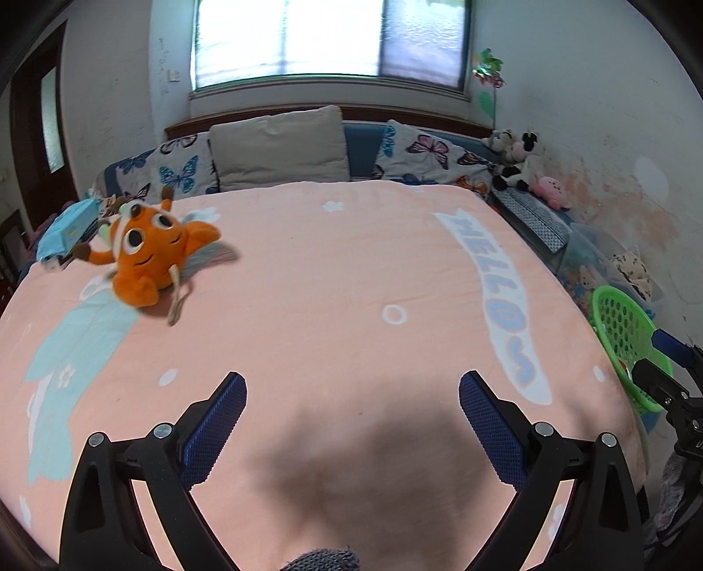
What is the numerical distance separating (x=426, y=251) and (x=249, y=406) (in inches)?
11.87

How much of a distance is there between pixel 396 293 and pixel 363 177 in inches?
41.56

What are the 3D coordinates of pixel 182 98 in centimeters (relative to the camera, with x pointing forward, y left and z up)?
(115.9, 112.5, 133.7)

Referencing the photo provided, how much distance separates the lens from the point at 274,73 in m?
1.348

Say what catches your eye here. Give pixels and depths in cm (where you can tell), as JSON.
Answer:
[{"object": "green basket", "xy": [624, 343]}, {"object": "peach blanket", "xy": [329, 286], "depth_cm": 30.7}, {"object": "orange plush toy", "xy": [147, 253], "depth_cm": 24.3}]

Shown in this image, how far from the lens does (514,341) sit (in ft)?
0.849

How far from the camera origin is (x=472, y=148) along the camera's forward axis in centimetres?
115.4

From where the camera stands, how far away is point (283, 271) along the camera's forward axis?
1.065 feet

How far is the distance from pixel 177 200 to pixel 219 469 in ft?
1.858

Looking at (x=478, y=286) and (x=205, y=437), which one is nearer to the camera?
(x=205, y=437)

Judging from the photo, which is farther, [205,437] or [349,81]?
[349,81]

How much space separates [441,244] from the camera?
1.279 ft

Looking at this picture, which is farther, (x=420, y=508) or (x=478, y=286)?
(x=478, y=286)

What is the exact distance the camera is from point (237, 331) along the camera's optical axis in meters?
0.253

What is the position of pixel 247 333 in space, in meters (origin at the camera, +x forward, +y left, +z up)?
(0.252, 0.102, -0.034)

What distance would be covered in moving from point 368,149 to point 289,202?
85.0 centimetres

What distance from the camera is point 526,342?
0.258 meters

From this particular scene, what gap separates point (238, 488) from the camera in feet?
0.478
